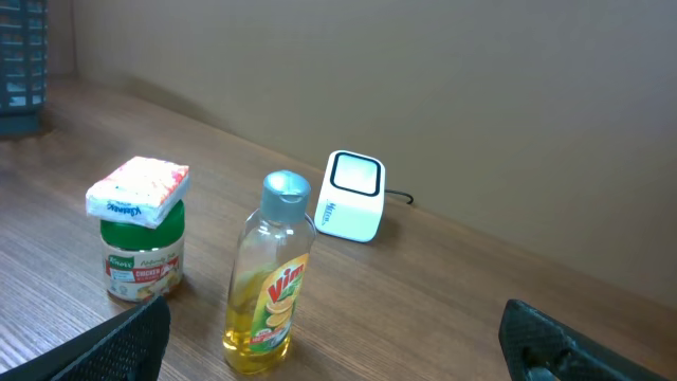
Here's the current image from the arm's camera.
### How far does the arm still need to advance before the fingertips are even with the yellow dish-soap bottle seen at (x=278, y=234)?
4.8 inches.

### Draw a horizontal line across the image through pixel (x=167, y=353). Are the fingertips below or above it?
Above.

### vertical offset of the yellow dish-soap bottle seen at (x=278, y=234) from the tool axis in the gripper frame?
Down: 2.0 inches.

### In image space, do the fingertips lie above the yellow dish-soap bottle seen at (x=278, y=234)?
No.

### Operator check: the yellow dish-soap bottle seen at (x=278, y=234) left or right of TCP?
Left.

